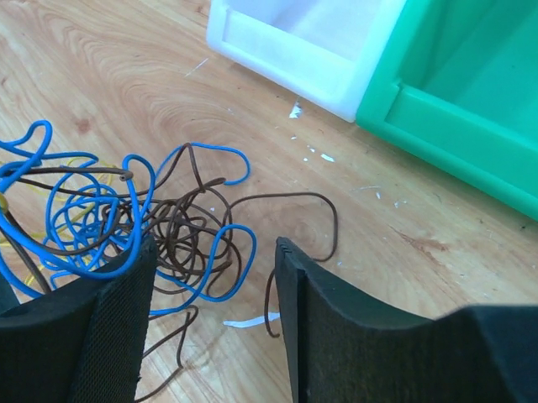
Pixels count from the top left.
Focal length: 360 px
Does the extended centerline of the gripper come within 3cm of the white bin at (292, 42)? no
Forward gap along the approach axis between gripper tips and the green tray at (478, 96), in centimeters? 10.0
camera to the white bin at (292, 42) distance pls
In centimeters, please. 21.0
What's the lateral misalignment of the green tray at (478, 96) relative to the jaws, in centimeters? Count left as positive. -15.0
